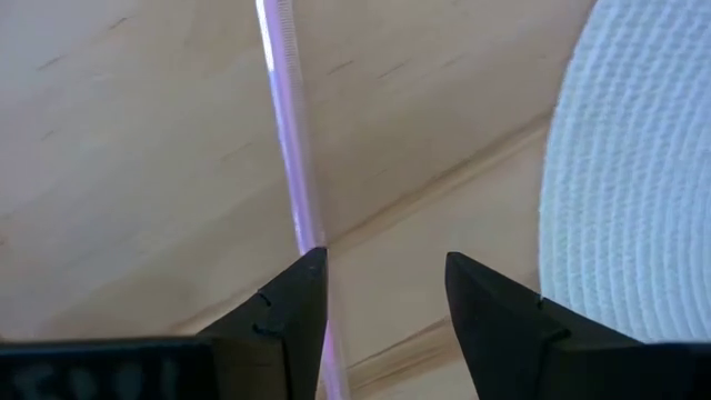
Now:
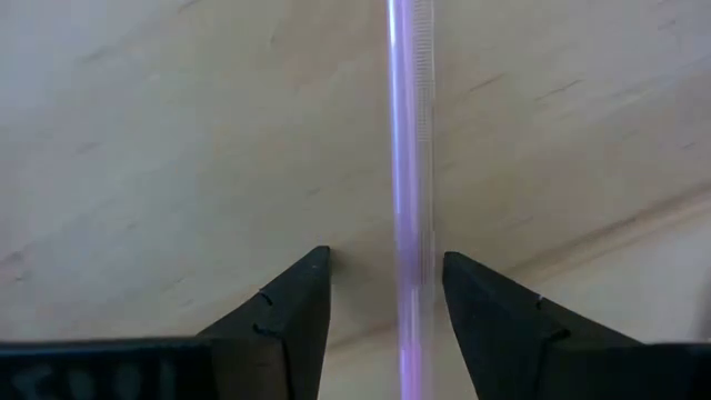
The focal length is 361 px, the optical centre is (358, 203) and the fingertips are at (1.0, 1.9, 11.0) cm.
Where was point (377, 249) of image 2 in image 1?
[276, 202]
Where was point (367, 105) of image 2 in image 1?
[254, 86]
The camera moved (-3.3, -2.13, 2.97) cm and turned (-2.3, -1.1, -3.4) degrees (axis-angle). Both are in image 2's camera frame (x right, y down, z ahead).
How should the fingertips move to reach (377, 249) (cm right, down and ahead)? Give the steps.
Match in image 1: (276, 202)
Lens distortion: small
Without the rotation = (276, 202) rotated by (2.3, 1.1, 3.4) degrees = (284, 183)
Disparity in x = 284 - 377 = -93 px
Pixels from centre = 284 - 358 = -74 px
Depth = (focal length · move right - pixels from centre · move ahead) / disparity = (361 · (-3.3) - (-74) · 2.97) / (-93) = (-1191.3 - (-219.78)) / (-93) = -971.52 / (-93) = 10.4 cm
Right of the camera = (x - centre x) · depth / focal length = (377 - 358) · 10.4 / 361 = 0.5 cm
Down from the camera = (y - centre y) · depth / focal length = (249 - 203) · 10.4 / 361 = 1.3 cm
From the fingertips = (right, down, depth) - fingertips = (0.5, 1.3, 10.4) - (1.0, 1.9, 11.0) = (-0.5, -0.6, -0.6) cm
If I closed now, would that point be between the fingertips? yes
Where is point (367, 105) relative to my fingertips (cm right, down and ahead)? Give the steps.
Match in image 1: (254, 86)
Lens distortion: small
Without the rotation = (254, 86) rotated by (2.3, 1.1, 3.4) degrees = (268, 65)
Disparity in x = 268 - 367 = -99 px
Pixels from centre = 268 - 358 = -90 px
Depth = (focal length · move right - pixels from centre · move ahead) / disparity = (361 · (-3.3) - (-90) · 2.97) / (-99) = (-1191.3 - (-267.3)) / (-99) = -924 / (-99) = 9.3 cm
Right of the camera = (x - centre x) · depth / focal length = (367 - 358) · 9.3 / 361 = 0.2 cm
Down from the camera = (y - centre y) · depth / focal length = (105 - 203) · 9.3 / 361 = -2.5 cm
From the fingertips = (right, down, depth) - fingertips = (0.2, -2.5, 9.3) - (1.0, 1.9, 11.0) = (-0.8, -4.4, -1.7) cm
If I closed now, would that point be between the fingertips? no
